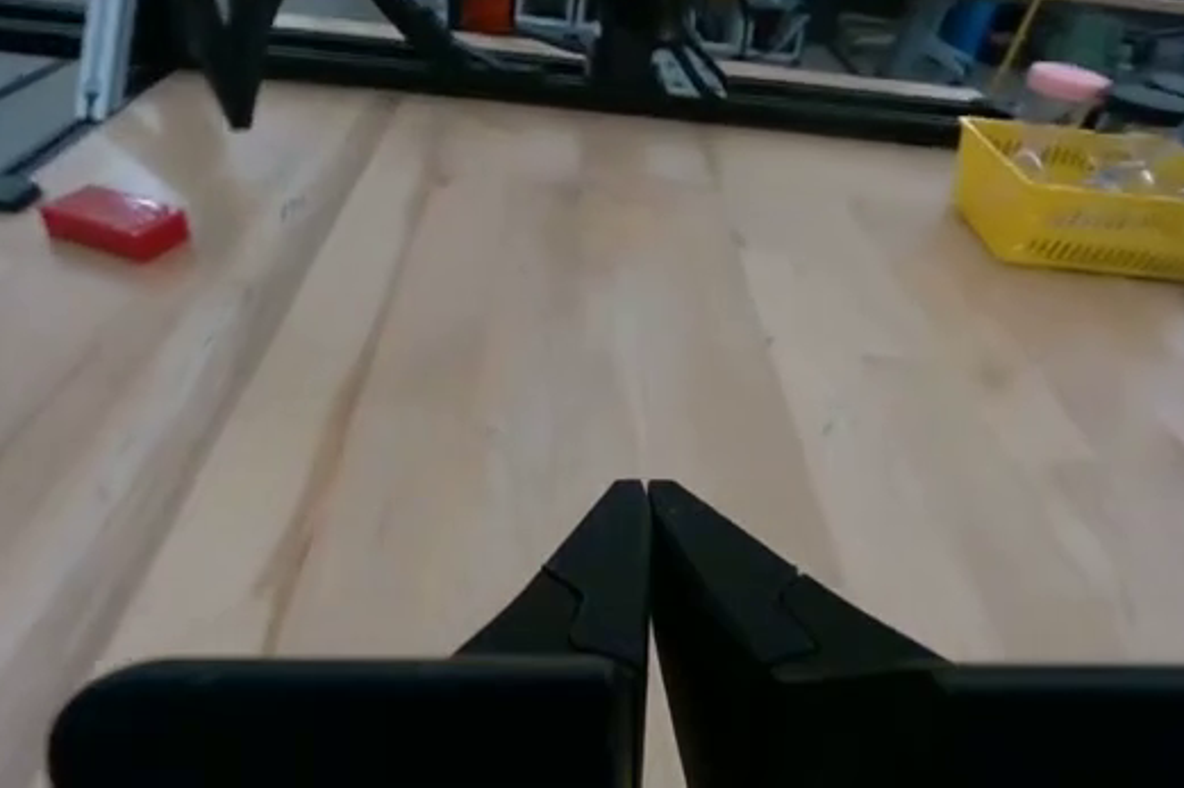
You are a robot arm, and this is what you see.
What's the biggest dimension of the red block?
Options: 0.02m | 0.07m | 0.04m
0.07m
